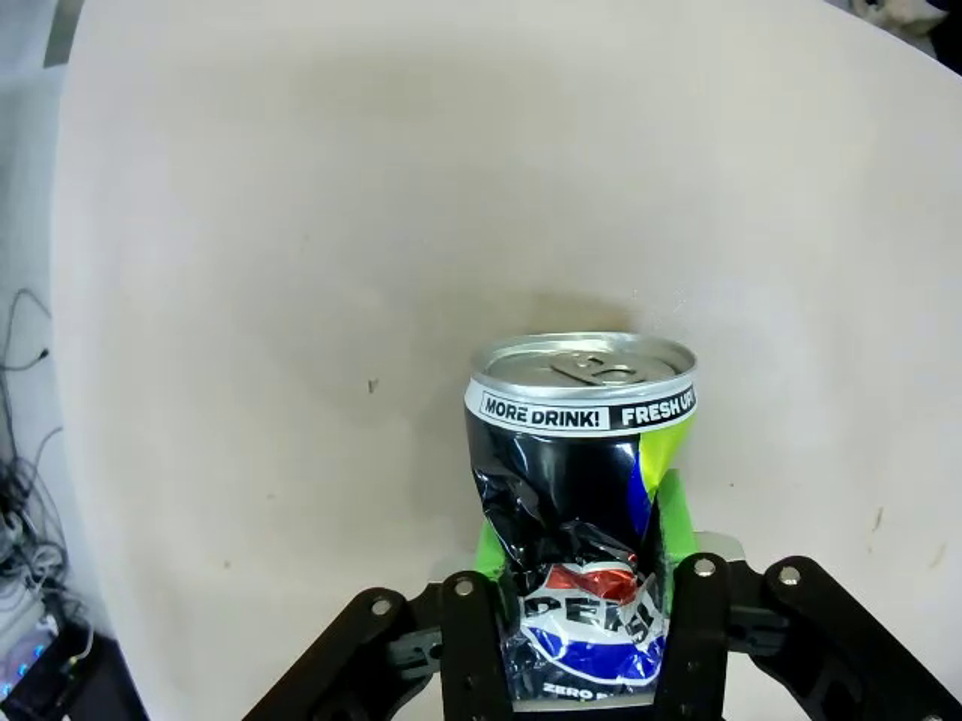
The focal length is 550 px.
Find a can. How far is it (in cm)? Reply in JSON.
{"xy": [579, 416], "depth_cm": 10.5}
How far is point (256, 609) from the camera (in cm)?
19.1
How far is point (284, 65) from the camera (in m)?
0.135
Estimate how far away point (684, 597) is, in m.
0.088
